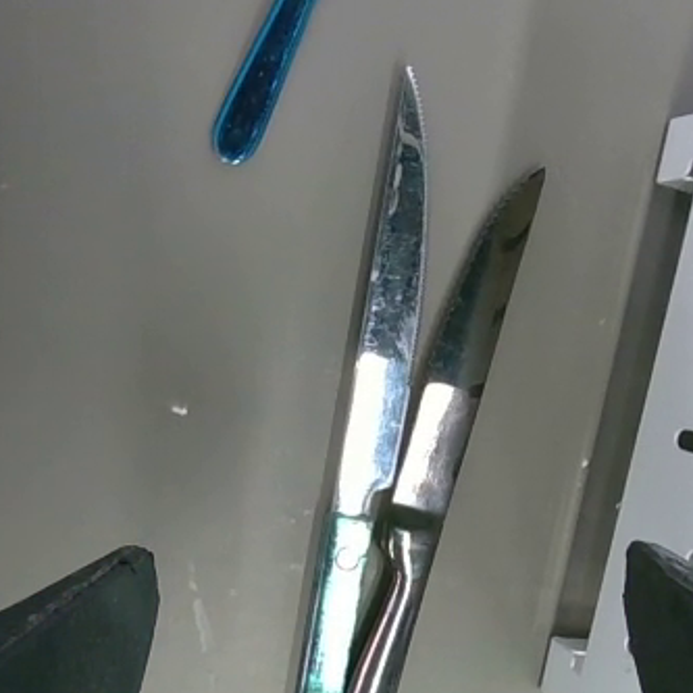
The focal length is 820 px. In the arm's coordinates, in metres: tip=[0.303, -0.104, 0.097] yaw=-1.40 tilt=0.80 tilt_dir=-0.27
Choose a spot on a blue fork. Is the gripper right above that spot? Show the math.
Blue fork: at (252, 98)
Going straight down, the gripper lands at: (269, 483)
Gap right in the picture ≈ -0.003 m
Gap up in the picture ≈ 0.098 m
Picture right, in the arm's axes = (cos(yaw), sin(yaw)) = (cos(-1.40), sin(-1.40)) = (0.170, -0.985)
Picture up, in the arm's axes = (-sin(yaw), cos(yaw)) = (0.985, 0.170)
Move = gap right × picture right + gap up × picture up = -0.003 × (0.170, -0.985) + 0.098 × (0.985, 0.170) = (0.096, 0.020) m
New position = tip + move = (0.303, -0.104) + (0.096, 0.020) = (0.399, -0.084) m
Length of the move = √(0.096² + 0.020²) = 0.098 m
Lined up (within 0.02 m)? 0.098 ≥ 0.02, so no
